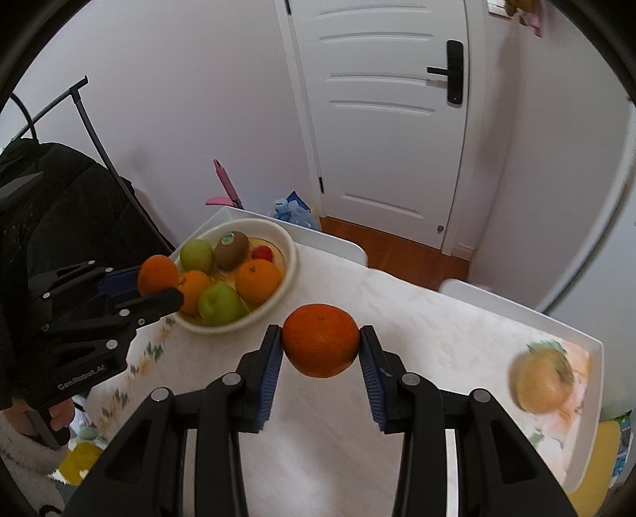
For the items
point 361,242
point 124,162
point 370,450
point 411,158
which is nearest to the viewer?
point 370,450

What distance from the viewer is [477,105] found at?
610 mm

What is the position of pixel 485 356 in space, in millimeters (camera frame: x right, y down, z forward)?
(184, 94, 212)

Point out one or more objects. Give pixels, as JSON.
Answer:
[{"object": "pale apple", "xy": [541, 385]}]

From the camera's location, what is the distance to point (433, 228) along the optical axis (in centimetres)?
118.1

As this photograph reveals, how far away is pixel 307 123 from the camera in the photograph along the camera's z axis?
42.92 inches

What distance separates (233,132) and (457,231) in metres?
1.138

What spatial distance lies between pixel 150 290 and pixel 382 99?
107.0 cm

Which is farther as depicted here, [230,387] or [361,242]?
[361,242]

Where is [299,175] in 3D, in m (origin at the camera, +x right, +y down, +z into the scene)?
(-0.107, -0.524, 1.279)

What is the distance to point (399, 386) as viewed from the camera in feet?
0.230

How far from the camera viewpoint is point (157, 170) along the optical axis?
0.616m

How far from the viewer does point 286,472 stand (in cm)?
17.1

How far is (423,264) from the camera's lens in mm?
1219

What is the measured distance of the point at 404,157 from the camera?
0.981 m

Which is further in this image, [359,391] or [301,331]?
[359,391]

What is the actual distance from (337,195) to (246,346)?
1.253 meters

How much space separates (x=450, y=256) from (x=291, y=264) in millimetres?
1201
